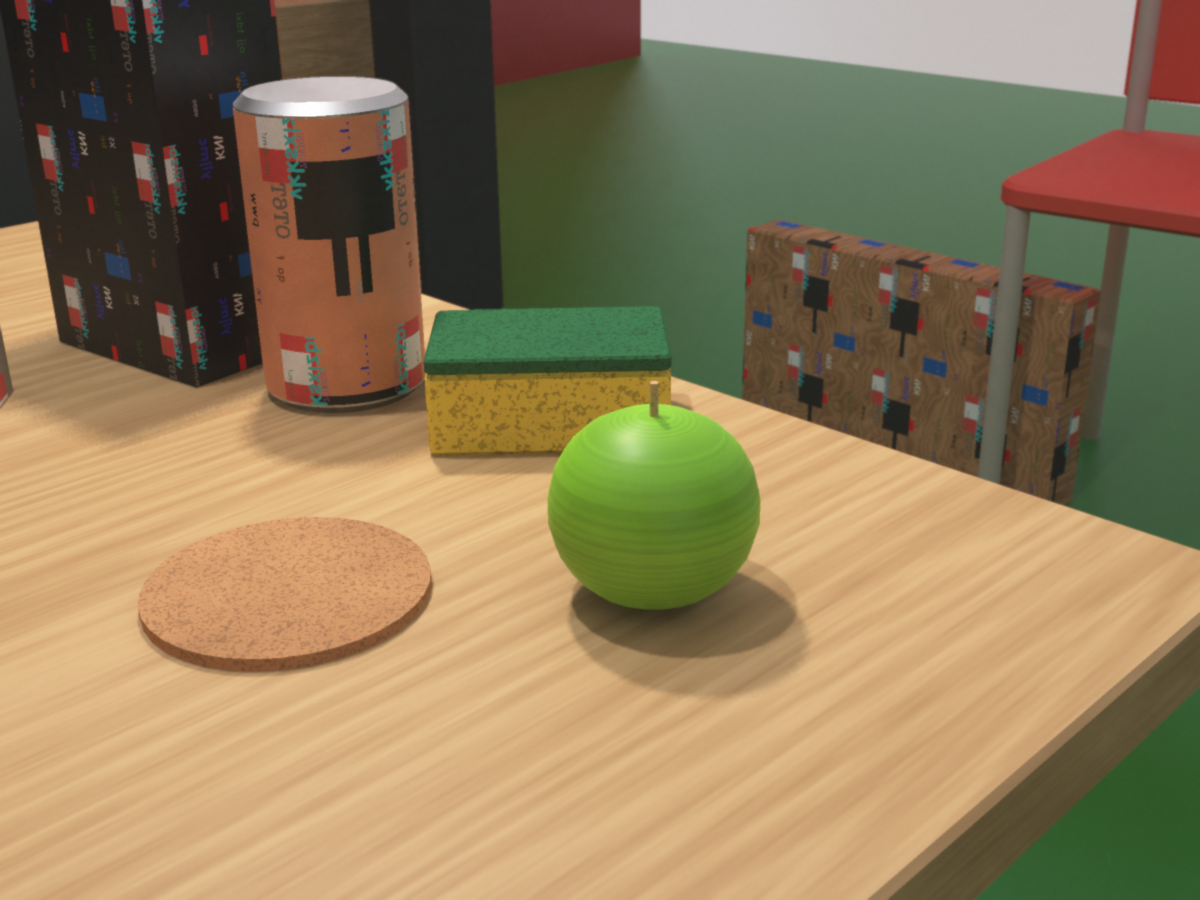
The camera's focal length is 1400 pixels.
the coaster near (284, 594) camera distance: 42 cm
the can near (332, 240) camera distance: 53 cm
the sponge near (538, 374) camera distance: 51 cm
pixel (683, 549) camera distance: 38 cm
